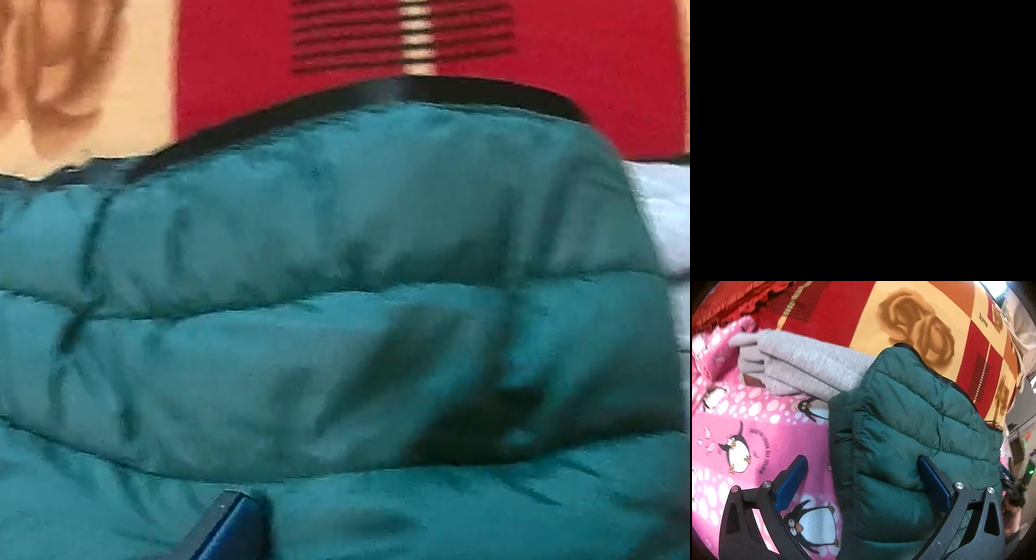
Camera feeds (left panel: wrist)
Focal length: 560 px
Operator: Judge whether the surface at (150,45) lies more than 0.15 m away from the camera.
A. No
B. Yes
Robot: B
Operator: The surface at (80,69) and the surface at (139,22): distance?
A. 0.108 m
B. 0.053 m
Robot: B
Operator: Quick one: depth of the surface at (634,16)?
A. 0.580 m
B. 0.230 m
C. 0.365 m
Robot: B
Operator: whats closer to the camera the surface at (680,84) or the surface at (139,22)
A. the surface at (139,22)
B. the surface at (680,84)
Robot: B
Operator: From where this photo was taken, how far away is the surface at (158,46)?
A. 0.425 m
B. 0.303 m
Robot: B
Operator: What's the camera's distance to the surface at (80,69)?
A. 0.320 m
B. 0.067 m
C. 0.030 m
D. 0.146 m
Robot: A
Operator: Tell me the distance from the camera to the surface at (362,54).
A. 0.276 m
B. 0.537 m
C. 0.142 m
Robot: A
